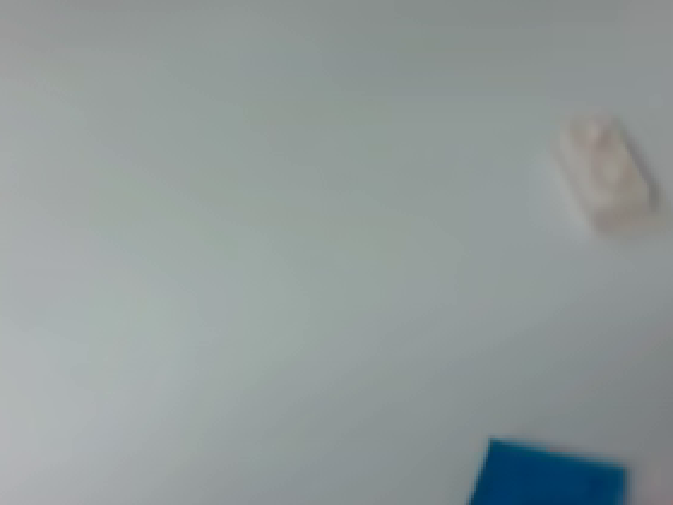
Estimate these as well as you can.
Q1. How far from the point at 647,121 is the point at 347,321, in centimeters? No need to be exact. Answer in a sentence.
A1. From the point at 347,321 to the point at 647,121 it is 10 cm.

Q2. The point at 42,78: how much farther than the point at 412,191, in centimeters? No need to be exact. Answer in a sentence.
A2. The depth gap between the point at 412,191 and the farther point at 42,78 is 7 cm.

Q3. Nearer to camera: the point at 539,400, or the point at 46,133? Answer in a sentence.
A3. In the depth comparison of the point at 539,400 and the point at 46,133, the closer one is the point at 539,400.

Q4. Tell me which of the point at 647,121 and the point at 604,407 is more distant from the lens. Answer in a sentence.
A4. Ranking the point at 647,121 and the point at 604,407 by depth, the farther comes out as the point at 647,121.

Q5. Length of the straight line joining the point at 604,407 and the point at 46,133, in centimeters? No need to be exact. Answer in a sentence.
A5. Measured in 3D, the distance from the point at 604,407 to the point at 46,133 is 20 cm.

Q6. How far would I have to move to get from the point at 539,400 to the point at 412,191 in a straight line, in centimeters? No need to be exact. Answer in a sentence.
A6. As the crow flies, the point at 539,400 to the point at 412,191 is 8 cm.

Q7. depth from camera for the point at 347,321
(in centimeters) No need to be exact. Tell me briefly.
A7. The point at 347,321 is at a depth of 38 cm.

